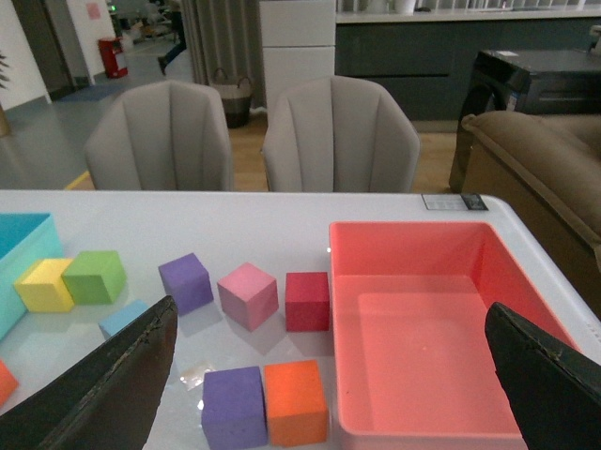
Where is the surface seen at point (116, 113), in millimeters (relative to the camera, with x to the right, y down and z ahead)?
(-571, -360, 1152)

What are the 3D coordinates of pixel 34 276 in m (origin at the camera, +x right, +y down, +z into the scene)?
(-0.399, 0.070, 0.554)

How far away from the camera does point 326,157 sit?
1142 mm

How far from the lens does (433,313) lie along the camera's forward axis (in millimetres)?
550

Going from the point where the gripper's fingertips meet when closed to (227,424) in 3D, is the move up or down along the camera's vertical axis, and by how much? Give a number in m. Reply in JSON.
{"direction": "down", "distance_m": 0.168}

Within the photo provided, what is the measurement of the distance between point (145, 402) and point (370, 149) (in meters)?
1.123

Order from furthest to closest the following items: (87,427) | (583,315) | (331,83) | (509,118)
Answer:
(509,118) → (331,83) → (583,315) → (87,427)

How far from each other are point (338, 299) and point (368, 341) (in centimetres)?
8.8

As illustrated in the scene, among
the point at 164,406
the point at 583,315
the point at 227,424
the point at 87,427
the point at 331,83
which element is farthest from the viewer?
the point at 331,83

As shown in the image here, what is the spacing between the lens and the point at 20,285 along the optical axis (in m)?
0.544

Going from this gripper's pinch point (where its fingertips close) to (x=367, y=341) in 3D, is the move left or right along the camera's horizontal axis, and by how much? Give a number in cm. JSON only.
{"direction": "right", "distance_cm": 8.3}

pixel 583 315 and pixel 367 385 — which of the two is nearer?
pixel 367 385

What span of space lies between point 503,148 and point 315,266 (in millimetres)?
1097

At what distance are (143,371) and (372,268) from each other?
554 millimetres

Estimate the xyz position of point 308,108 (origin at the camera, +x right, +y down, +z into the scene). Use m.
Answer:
(0.022, -0.356, 1.095)

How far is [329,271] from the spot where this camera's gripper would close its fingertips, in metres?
0.544

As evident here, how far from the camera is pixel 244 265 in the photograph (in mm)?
564

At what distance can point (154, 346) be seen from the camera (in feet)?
0.278

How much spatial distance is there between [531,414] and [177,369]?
480 millimetres

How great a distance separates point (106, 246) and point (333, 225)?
0.456m

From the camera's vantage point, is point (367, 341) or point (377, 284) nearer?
point (367, 341)

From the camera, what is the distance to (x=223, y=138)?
1098 millimetres

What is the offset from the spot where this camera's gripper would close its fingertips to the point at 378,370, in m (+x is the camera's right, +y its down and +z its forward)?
(0.091, 0.156, 0.370)

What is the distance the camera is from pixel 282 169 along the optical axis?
1.070 metres

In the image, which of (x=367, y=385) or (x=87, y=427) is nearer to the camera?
(x=87, y=427)

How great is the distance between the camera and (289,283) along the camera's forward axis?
527 millimetres

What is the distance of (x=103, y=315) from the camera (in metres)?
0.568
